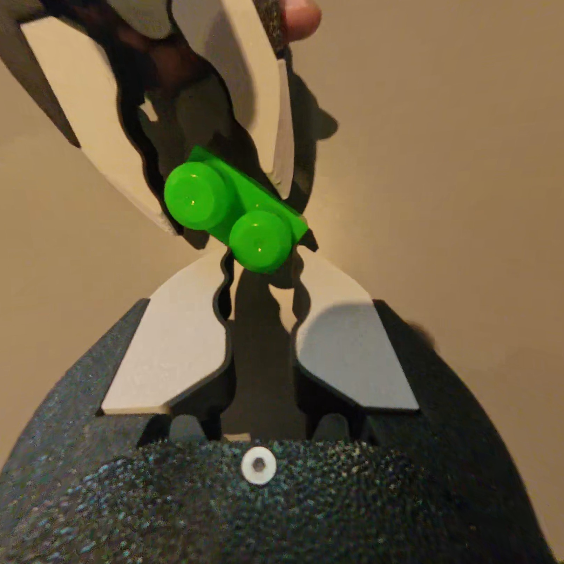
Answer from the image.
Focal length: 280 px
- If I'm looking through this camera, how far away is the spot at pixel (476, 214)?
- roughly 155 mm
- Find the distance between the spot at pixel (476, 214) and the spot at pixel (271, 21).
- roughly 133 mm
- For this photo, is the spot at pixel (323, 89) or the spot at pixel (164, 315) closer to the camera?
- the spot at pixel (164, 315)
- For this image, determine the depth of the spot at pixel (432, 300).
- roughly 156 mm
